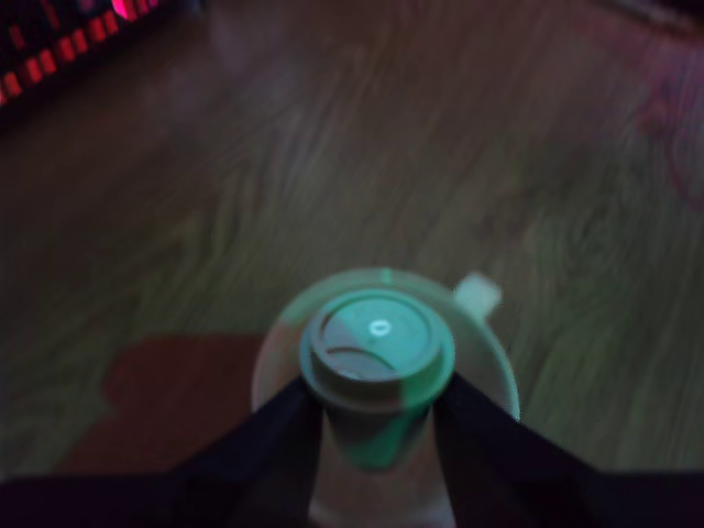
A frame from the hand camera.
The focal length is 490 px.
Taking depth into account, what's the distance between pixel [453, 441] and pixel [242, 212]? around 203 mm
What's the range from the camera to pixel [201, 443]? around 214 mm
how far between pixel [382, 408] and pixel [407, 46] around 313 mm
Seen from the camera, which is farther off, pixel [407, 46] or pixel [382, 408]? pixel [407, 46]
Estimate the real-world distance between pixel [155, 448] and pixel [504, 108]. around 285 mm
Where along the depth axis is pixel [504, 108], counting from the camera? around 330 mm
